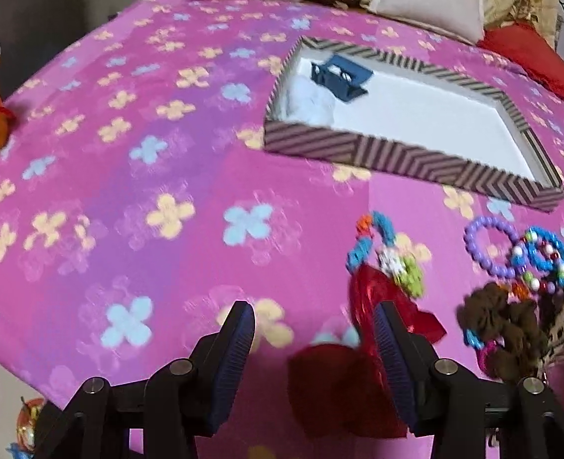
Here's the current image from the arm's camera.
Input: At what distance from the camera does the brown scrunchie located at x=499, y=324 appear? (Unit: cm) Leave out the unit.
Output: 15.7
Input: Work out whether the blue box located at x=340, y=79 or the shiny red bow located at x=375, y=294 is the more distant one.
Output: blue box
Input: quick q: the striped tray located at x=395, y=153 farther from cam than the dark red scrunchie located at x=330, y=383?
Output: Yes
